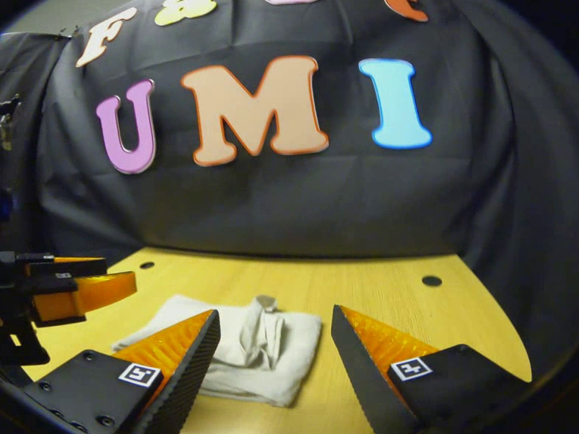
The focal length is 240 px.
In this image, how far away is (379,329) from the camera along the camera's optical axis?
4.39 inches

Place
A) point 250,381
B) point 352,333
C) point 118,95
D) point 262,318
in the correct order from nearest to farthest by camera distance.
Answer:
point 352,333 < point 250,381 < point 262,318 < point 118,95

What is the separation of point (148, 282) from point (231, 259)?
0.285 metres

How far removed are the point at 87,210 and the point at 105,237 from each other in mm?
148

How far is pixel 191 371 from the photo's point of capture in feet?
0.263

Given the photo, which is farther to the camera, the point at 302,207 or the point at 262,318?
the point at 302,207

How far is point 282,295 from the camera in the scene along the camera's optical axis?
0.537 meters

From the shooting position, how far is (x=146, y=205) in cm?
68.0

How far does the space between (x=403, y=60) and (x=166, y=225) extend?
90.8 centimetres

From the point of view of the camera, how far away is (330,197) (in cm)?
60.6

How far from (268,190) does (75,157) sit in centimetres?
74.9

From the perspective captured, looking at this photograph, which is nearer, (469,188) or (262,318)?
(262,318)

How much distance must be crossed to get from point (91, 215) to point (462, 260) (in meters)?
1.328

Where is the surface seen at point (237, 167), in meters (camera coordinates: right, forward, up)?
(-0.140, 0.613, 0.153)

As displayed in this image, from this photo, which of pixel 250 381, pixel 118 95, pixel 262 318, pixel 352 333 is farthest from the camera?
pixel 118 95

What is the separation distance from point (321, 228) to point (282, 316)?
31.5 centimetres

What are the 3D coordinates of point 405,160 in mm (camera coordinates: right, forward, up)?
(302, 540, 162)

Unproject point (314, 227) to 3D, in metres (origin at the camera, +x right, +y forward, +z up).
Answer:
(0.070, 0.650, -0.034)

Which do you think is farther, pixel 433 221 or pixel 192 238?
pixel 192 238

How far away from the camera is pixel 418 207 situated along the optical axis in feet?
1.870

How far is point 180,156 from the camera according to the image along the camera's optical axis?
60.4cm

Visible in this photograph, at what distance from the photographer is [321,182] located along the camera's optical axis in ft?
1.955

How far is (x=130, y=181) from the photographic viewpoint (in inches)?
25.31
